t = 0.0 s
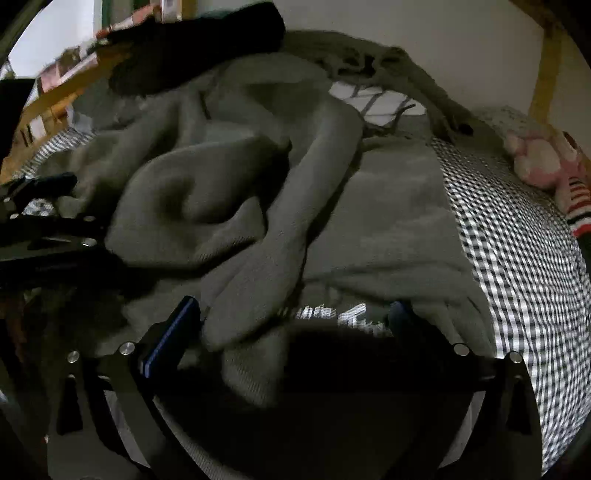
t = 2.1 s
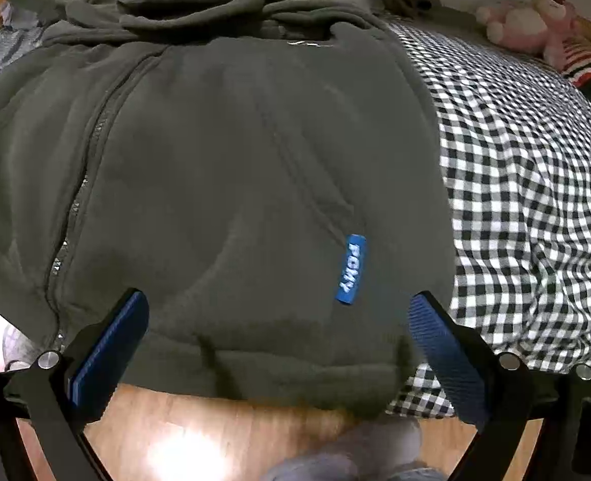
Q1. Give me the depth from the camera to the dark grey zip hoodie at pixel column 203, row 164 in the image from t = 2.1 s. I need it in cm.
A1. 18.5 cm

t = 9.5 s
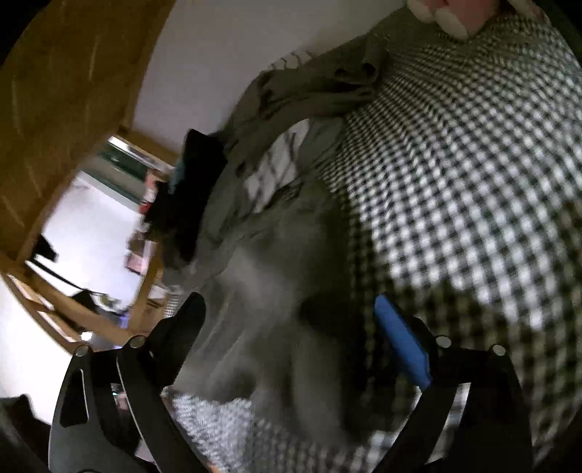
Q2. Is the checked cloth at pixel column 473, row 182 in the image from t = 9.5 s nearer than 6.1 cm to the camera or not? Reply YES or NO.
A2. NO

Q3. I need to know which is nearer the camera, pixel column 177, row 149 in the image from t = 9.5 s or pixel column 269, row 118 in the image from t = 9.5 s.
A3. pixel column 269, row 118 in the image from t = 9.5 s

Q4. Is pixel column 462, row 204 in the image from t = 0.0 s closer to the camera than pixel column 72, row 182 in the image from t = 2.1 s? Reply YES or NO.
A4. NO

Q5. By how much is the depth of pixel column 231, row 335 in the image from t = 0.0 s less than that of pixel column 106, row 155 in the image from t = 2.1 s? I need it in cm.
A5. 7.2 cm

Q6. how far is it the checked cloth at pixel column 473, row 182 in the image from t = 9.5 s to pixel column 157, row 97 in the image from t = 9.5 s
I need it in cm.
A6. 151.1 cm

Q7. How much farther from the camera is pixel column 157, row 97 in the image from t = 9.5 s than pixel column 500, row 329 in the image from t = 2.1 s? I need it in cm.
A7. 80.2 cm

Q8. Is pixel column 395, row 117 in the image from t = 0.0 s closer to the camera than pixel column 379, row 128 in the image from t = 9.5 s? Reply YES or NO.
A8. NO

